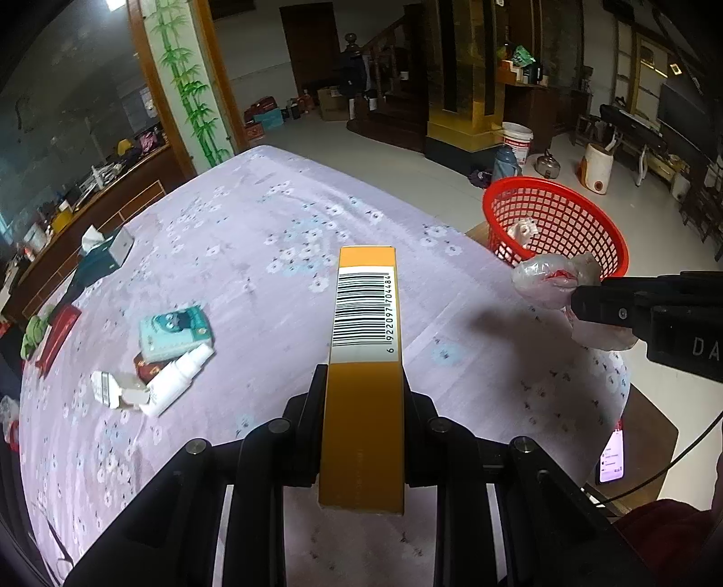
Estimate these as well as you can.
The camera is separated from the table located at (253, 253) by 13.3 inches.
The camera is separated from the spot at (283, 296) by 11.0 inches.
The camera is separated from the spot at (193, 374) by 8.7 inches.
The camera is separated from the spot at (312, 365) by 9.0 inches.
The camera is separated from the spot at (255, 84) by 125.2 inches.
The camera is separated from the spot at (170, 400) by 8.2 inches.
